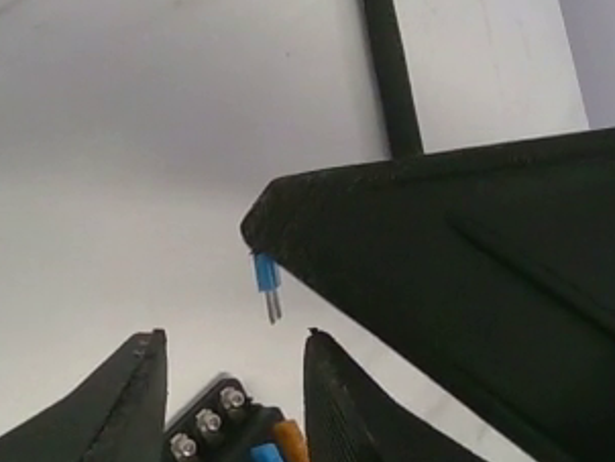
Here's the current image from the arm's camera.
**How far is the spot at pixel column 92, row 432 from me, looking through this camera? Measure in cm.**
9.4 centimeters

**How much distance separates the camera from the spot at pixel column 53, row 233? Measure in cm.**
26.0 centimeters

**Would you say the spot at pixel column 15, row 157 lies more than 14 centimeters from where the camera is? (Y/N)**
Y

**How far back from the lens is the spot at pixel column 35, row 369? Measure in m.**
0.242 meters

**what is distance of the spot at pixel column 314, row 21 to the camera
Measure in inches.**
16.3 inches

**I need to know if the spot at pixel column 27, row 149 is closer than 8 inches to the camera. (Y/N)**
N

